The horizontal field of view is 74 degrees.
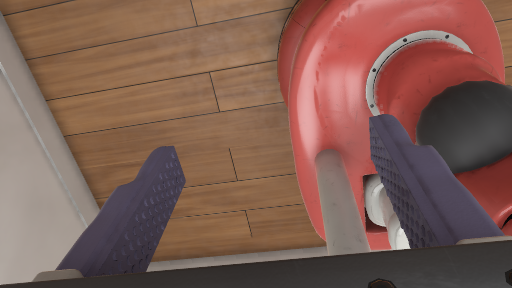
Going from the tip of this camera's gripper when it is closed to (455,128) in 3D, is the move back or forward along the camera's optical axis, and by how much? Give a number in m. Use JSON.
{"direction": "forward", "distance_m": 0.200}

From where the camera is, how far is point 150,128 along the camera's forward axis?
111.6cm

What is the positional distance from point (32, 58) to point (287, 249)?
1074 mm

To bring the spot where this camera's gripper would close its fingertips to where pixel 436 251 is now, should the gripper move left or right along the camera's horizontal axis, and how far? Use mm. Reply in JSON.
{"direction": "right", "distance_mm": 25}

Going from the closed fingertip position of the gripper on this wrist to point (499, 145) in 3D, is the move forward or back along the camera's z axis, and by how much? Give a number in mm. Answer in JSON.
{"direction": "forward", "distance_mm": 183}

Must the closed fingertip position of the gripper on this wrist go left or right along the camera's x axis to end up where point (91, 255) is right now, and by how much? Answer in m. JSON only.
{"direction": "left", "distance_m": 0.053}

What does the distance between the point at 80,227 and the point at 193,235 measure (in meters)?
0.396

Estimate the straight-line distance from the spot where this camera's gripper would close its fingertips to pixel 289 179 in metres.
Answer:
1.030

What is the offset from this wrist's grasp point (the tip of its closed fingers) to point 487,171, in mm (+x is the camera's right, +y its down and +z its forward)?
(220, 24, 183)

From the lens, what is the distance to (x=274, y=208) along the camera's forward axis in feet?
4.045

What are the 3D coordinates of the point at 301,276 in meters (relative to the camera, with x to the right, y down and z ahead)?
(0.008, 0.023, 0.061)

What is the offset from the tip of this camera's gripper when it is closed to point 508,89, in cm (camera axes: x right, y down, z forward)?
(25.4, -5.9, 20.2)

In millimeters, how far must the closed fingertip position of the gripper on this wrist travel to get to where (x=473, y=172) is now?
291

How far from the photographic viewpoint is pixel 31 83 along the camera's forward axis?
1.049 m

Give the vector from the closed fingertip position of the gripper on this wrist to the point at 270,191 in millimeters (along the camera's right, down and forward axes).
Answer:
(44, 163, 1047)

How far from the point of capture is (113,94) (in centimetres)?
106.9

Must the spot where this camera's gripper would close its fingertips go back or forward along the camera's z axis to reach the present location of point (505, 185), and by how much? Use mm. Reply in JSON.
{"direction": "forward", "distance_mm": 157}

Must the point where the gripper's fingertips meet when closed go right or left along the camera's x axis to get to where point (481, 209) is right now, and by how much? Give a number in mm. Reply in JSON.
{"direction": "right", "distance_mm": 48}

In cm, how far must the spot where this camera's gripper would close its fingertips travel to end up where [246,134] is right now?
95.1

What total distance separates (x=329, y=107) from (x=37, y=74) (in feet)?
3.092
